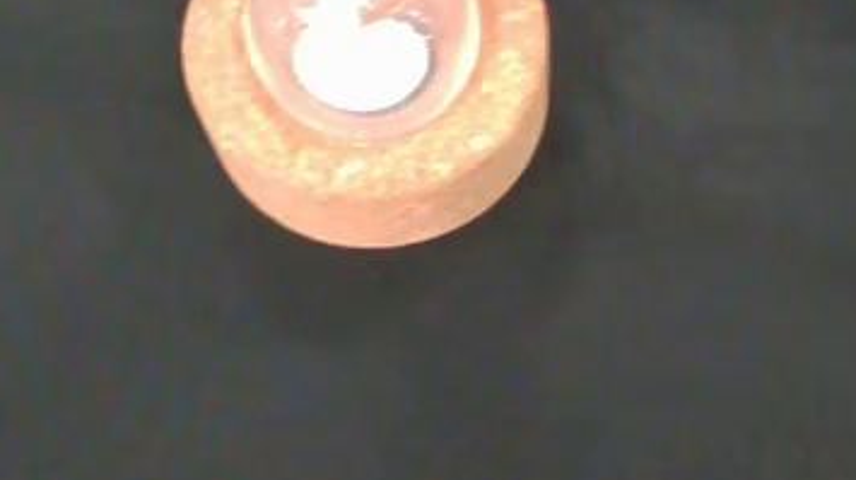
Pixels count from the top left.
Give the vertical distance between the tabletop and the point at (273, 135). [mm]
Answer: 28 mm
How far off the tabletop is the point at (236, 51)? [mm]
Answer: 30 mm
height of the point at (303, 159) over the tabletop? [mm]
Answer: 28 mm
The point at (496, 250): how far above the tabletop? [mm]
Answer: 0 mm
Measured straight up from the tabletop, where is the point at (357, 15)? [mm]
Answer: 44 mm
